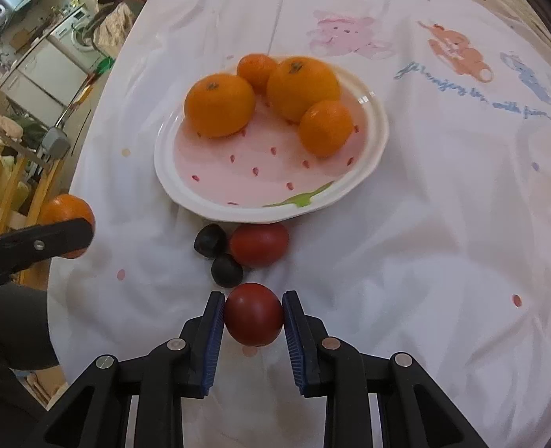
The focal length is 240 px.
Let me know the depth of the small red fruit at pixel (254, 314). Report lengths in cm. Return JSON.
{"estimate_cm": 10.5}
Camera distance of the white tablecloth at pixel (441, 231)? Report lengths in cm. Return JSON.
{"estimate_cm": 14.3}
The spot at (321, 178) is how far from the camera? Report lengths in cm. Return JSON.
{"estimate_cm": 17.5}
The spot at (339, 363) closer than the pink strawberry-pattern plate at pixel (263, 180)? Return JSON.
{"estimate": true}
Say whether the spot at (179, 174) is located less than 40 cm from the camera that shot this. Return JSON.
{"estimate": true}
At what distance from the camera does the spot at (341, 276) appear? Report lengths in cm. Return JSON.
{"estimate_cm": 14.9}
